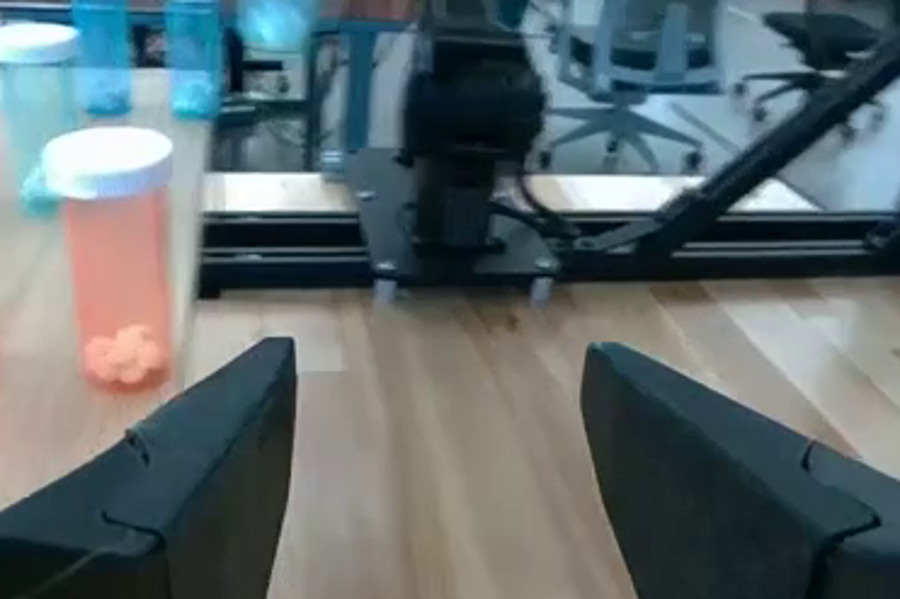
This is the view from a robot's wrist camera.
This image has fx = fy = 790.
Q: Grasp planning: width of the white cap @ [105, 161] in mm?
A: 26
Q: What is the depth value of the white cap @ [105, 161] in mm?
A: 168
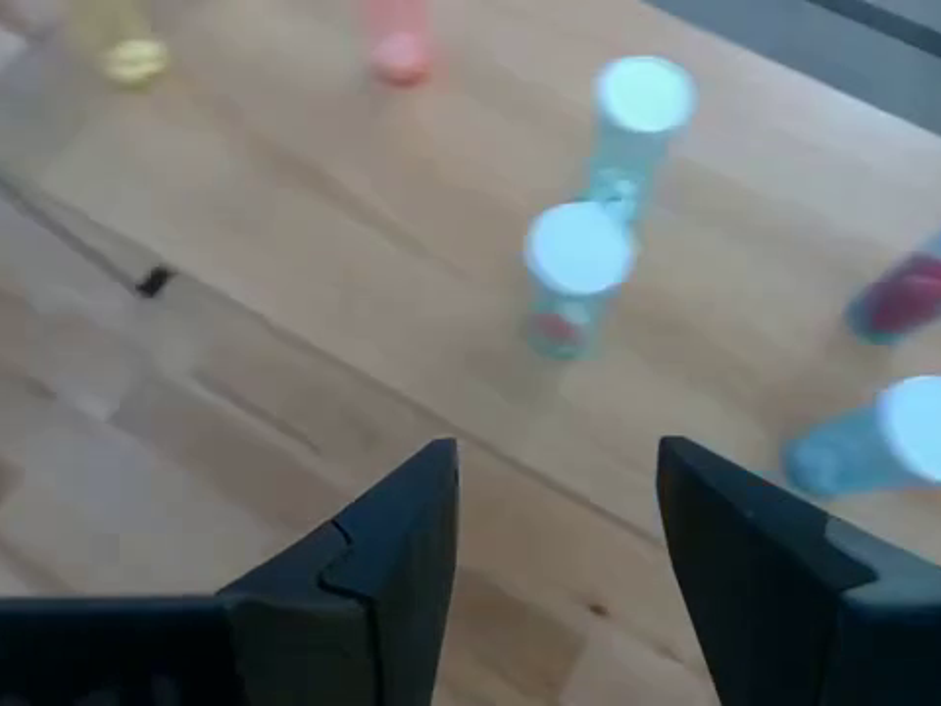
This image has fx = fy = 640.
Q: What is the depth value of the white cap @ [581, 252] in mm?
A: 163
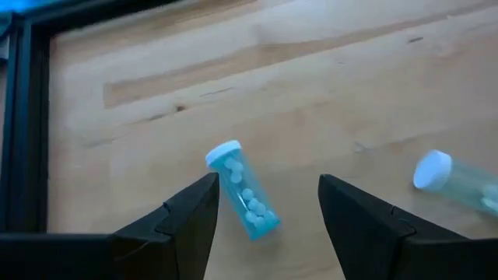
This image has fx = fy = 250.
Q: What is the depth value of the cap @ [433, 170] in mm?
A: 159
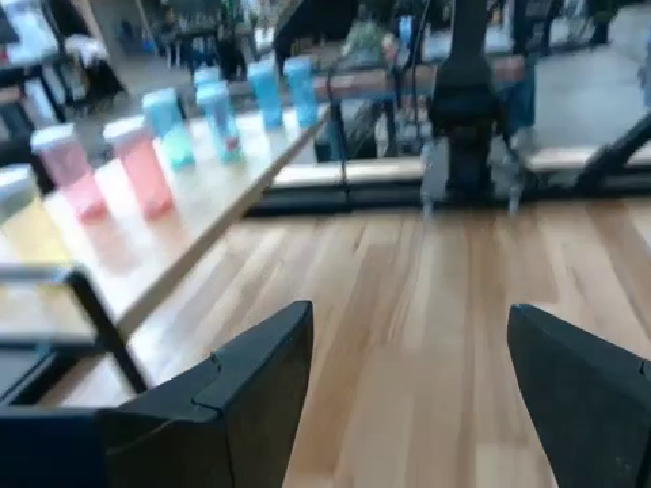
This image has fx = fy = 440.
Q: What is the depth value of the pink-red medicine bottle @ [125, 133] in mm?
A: 277
